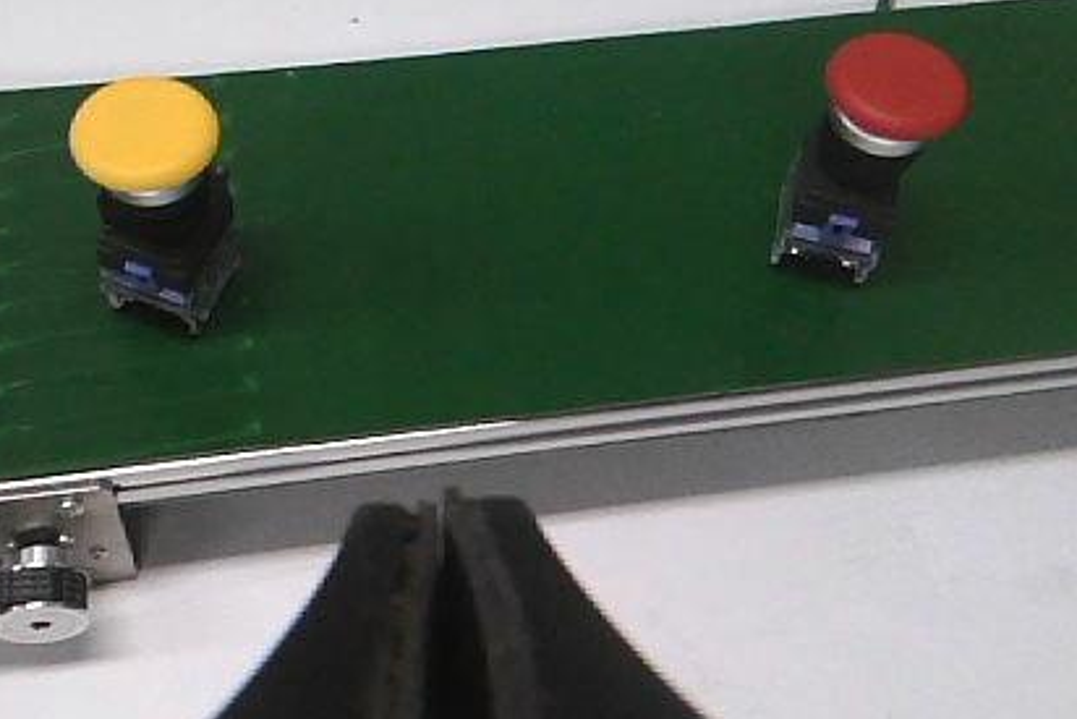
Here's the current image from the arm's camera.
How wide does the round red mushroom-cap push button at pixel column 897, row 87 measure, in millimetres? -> 37 mm
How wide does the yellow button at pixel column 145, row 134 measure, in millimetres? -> 38 mm
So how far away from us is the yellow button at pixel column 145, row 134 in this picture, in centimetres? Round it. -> 34 cm
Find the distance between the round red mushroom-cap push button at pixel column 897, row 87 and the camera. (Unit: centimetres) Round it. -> 35 cm
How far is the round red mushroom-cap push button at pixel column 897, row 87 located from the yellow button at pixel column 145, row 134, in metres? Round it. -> 0.20 m
